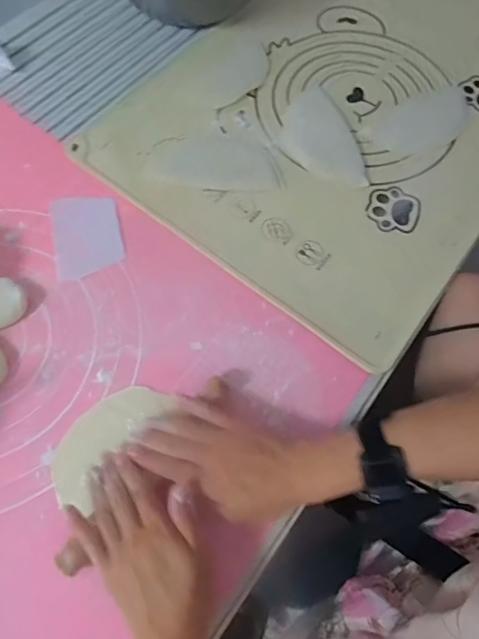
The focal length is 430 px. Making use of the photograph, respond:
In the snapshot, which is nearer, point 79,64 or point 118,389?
point 118,389

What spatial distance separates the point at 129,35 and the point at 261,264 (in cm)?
45.2

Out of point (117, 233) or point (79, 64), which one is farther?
point (79, 64)

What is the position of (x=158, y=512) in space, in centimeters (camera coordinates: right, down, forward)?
(-6.9, 16.4, 36.4)

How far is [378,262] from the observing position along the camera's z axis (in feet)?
1.728

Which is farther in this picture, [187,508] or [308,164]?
[308,164]

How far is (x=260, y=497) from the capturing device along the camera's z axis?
1.211 ft

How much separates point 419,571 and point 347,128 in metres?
0.536

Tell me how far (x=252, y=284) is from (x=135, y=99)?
32.7 centimetres

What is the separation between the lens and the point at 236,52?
2.086 feet

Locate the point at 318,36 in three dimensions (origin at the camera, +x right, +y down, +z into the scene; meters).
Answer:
(0.124, -0.443, 0.669)

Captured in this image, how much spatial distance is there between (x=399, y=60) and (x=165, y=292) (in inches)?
20.40

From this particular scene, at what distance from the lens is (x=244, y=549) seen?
0.381 metres

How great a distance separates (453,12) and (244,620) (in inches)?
41.17

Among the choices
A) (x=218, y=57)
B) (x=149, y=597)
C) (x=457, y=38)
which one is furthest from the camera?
(x=457, y=38)

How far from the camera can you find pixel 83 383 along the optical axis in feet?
1.482

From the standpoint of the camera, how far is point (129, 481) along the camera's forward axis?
37.9cm

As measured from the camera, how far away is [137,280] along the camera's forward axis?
499mm

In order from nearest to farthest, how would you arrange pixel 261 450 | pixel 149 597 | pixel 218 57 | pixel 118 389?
pixel 149 597 < pixel 261 450 < pixel 118 389 < pixel 218 57

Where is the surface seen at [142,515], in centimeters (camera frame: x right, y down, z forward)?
(-8.3, 16.6, 36.3)

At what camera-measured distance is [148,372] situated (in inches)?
18.01

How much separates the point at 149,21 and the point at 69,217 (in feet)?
1.244

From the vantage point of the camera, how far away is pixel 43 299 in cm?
48.3
